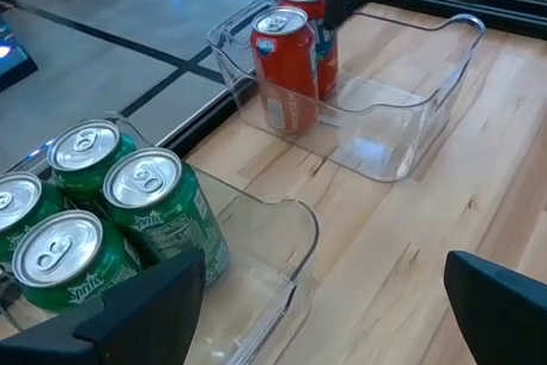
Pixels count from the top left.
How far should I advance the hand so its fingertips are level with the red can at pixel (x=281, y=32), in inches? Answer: 11.7 inches.
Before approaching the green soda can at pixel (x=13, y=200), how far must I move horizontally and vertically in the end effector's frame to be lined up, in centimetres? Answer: Left 19.9 centimetres, down 3.3 centimetres.
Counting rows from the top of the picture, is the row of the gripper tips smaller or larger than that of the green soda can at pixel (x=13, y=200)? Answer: Larger.
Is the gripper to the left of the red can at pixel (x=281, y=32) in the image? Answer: No.
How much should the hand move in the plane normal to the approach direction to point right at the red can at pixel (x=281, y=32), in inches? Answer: Left 0.7 inches, up 3.2 inches.
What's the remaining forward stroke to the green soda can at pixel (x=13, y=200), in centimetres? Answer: 14.9 centimetres.
